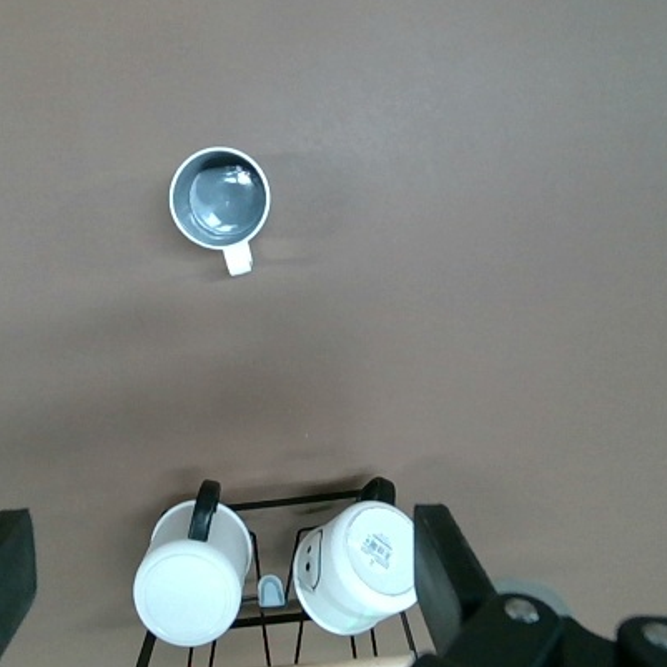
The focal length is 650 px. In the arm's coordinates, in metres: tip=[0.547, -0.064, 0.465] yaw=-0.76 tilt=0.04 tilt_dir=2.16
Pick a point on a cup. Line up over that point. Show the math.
Cup: at (220, 190)
Where the gripper would land: (270, 294)
Gap right in the image ≈ -0.043 m
Gap up in the image ≈ 0.099 m
Image right, in the arm's axes = (cos(yaw), sin(yaw)) = (cos(-0.76), sin(-0.76)) = (0.725, -0.689)
Image up, in the arm's axes = (-sin(yaw), cos(yaw)) = (0.689, 0.725)
Move = gap right * image right + gap up * image up = -0.043 * (0.725, -0.689) + 0.099 * (0.689, 0.725) = (0.037, 0.101) m
Target = tip + move = (0.547, -0.064) + (0.037, 0.101) = (0.584, 0.037) m
Distance to move = sqrt(0.037^2 + 0.101^2) = 0.108 m
Lined up to begin with (within 0.02 m)? 0.108 >= 0.02, so no
